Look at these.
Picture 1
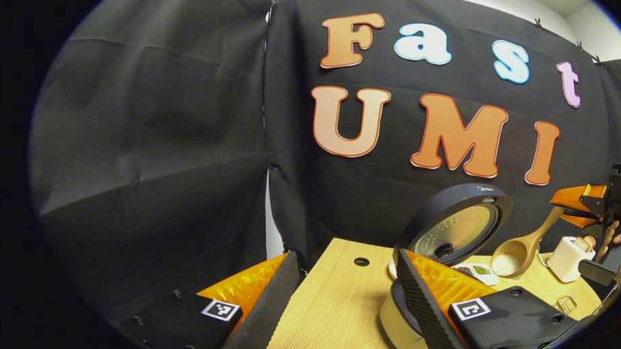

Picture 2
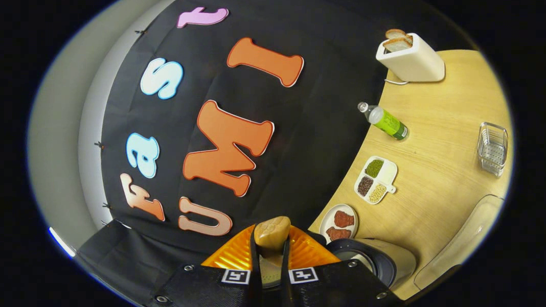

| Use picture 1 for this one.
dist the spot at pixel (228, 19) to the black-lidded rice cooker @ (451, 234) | 42.6 in |
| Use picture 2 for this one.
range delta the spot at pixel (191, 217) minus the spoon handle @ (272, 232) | 25.5 in |
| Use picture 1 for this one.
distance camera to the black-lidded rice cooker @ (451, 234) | 13.1 in |
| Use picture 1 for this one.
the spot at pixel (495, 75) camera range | 20.0 in |
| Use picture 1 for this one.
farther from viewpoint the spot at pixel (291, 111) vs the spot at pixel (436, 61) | the spot at pixel (291, 111) |
